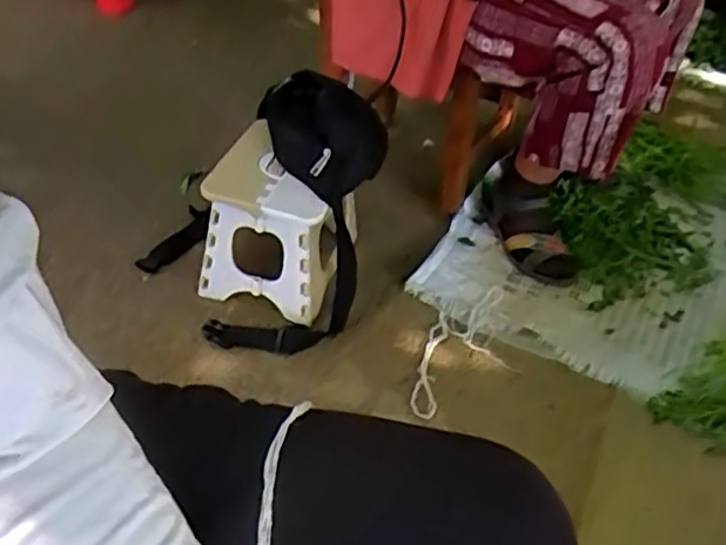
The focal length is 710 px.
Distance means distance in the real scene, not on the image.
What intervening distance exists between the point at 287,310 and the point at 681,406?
1.891 feet

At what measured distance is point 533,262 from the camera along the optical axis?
3.950 feet

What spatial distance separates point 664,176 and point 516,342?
589 millimetres

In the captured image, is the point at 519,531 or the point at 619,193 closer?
the point at 519,531

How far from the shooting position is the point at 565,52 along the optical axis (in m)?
0.97

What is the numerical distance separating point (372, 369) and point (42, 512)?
0.74 metres

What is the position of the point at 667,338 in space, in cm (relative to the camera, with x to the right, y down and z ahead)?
(47.6, 10.4, 111.0)

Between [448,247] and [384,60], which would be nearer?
[384,60]

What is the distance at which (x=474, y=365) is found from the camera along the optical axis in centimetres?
103.4

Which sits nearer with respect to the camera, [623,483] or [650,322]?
[623,483]

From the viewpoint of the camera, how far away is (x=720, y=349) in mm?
1009

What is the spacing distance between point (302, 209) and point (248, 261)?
12.3 cm

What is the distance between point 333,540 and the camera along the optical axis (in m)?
0.42

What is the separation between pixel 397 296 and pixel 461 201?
10.95 inches

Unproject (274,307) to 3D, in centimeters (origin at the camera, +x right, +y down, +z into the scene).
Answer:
(-13.2, 5.2, 106.1)

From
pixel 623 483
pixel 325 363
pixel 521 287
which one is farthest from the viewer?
pixel 521 287

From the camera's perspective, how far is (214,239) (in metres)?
1.03

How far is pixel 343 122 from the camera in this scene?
103.6 centimetres

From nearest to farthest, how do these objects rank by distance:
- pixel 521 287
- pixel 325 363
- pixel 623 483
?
pixel 623 483
pixel 325 363
pixel 521 287

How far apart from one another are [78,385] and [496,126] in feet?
3.96

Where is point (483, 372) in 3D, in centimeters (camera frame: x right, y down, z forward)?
(17.3, 14.4, 101.9)

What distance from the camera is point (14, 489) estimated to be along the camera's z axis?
307 millimetres

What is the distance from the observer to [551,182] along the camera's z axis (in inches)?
45.74
